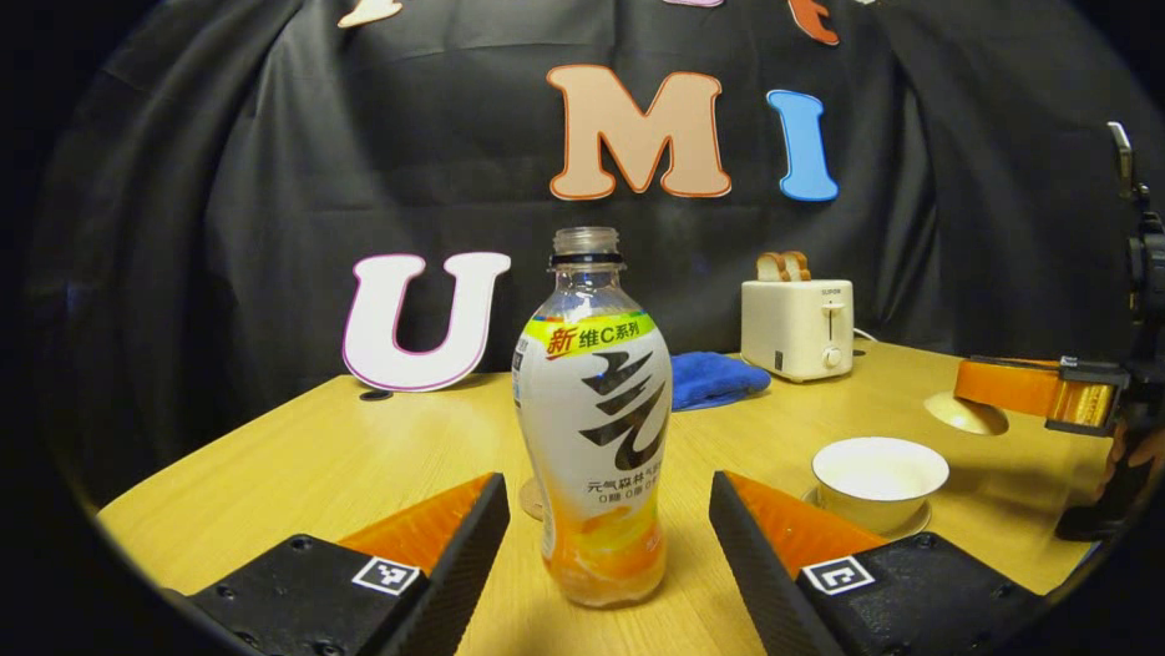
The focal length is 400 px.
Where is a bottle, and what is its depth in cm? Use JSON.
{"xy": [592, 366], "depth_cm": 12.4}
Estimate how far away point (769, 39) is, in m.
0.749
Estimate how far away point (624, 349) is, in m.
0.129
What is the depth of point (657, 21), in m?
0.678
